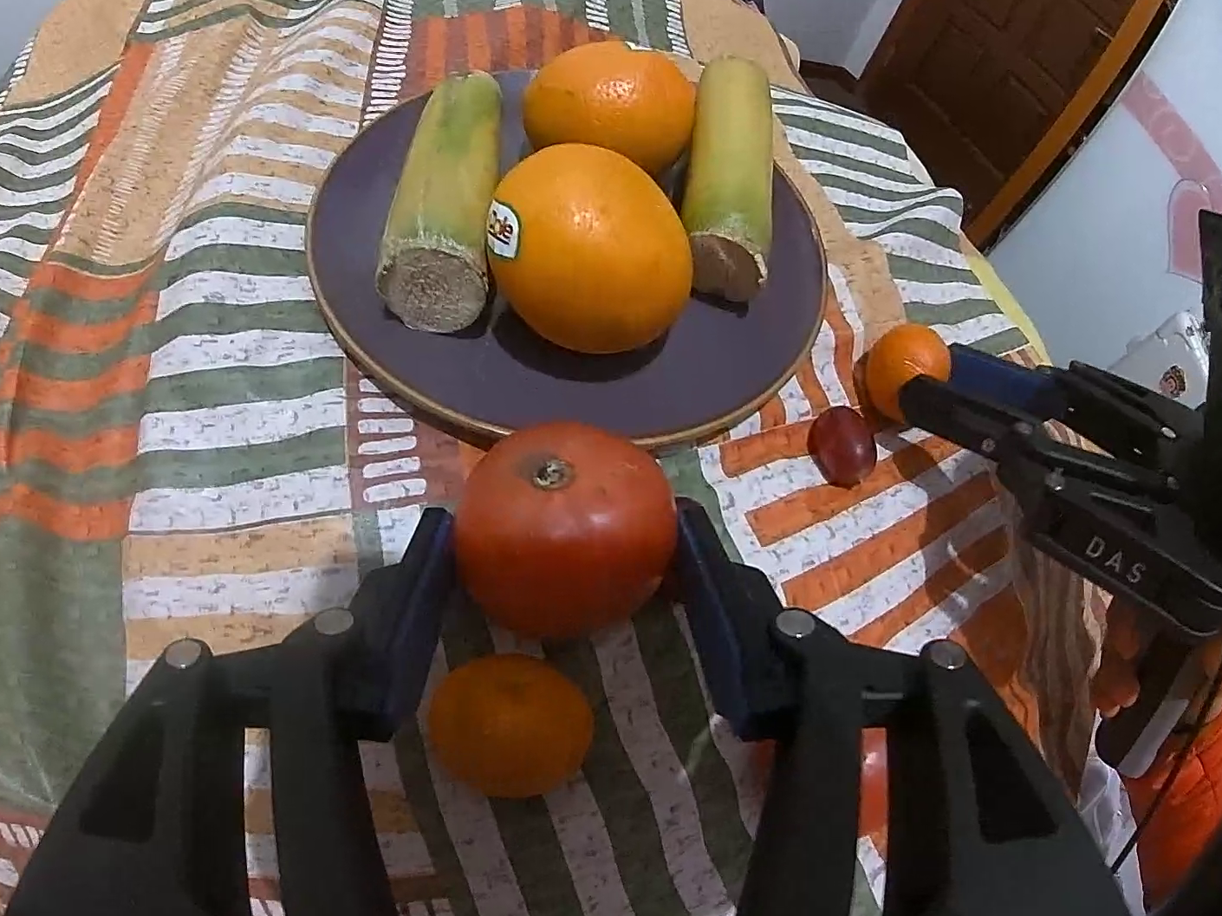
To move the dark round plate near (x=490, y=379) onto the spot where the tomato near (x=568, y=516) is, which way and how far in camera left/right, up/down and forward/back? In inches, please.
Answer:
0.9 to the right, 1.0 down, 2.2 back
Is the tomato near (x=568, y=516) narrow enough for fingers limited to a 4 inches opening? (Y/N)
Answer:
Y
